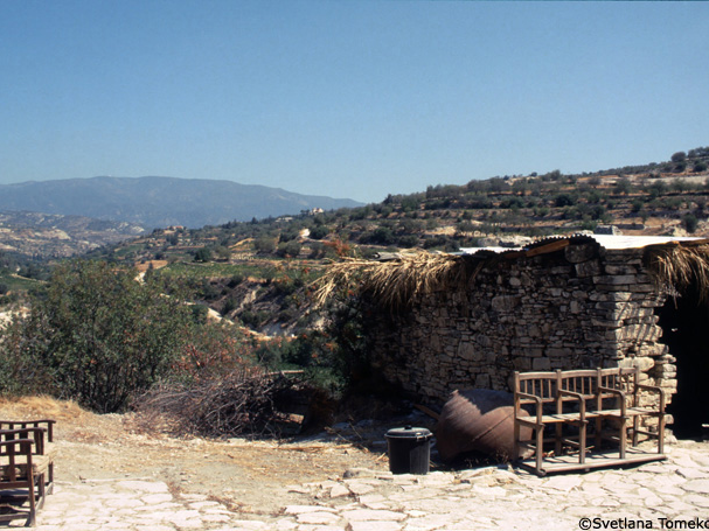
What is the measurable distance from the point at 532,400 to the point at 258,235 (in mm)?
55589

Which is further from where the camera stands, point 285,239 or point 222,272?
point 285,239

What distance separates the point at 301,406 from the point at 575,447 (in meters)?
5.64

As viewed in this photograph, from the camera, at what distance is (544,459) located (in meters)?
6.91

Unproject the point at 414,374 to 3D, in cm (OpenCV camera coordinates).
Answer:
(107, 194, 1095)

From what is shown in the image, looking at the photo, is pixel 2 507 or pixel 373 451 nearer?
pixel 2 507

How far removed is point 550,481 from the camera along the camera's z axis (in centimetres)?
630

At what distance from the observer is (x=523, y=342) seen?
8.82 meters

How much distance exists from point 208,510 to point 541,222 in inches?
1221

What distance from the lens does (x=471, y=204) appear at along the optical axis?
42132 millimetres

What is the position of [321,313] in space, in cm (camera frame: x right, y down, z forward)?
(-66, 97, 1243)

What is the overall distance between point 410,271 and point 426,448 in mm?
3800

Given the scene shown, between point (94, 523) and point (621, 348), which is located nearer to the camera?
point (94, 523)

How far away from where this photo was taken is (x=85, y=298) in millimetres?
11781

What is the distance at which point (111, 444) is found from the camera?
8.64 m

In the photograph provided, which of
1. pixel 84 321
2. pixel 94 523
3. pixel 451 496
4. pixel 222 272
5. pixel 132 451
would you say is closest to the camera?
pixel 94 523

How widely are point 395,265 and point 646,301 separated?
405cm

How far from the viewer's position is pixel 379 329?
11.7 meters

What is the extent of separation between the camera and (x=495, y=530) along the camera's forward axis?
4.94m

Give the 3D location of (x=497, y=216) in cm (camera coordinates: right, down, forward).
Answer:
(854, -294, 3673)

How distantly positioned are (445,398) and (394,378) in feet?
4.92

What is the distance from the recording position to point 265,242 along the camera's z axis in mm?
47000

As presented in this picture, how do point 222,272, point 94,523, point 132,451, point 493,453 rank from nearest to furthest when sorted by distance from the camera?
point 94,523
point 493,453
point 132,451
point 222,272
